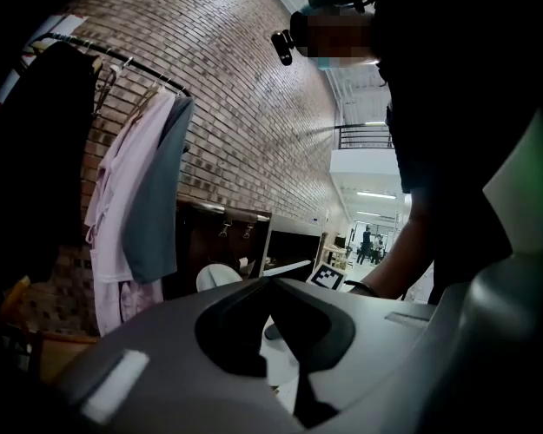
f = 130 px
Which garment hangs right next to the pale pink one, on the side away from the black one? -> A grey-blue garment.
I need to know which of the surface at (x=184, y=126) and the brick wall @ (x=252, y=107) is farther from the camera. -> My answer is the brick wall @ (x=252, y=107).
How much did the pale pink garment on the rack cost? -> I can't tell its price from the photo.
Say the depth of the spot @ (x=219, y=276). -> Maybe 12.1 inches.
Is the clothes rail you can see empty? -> No, clothes are hanging on it.
